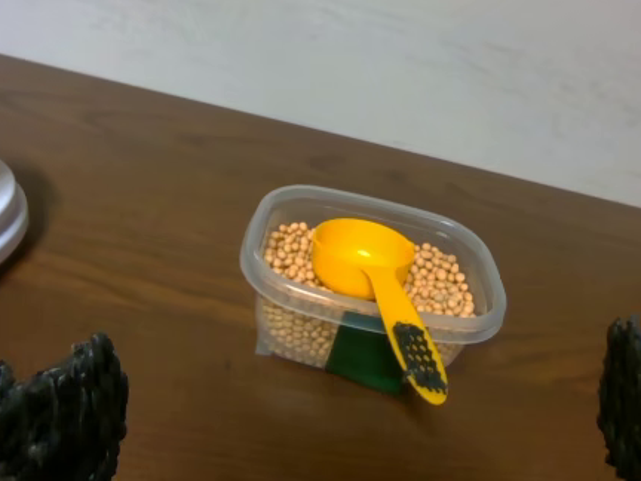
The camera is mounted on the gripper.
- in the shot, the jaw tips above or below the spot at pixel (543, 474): above
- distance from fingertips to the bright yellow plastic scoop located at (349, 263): 7 in
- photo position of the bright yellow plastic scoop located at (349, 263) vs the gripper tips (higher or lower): higher
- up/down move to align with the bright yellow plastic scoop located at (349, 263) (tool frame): down 3 in
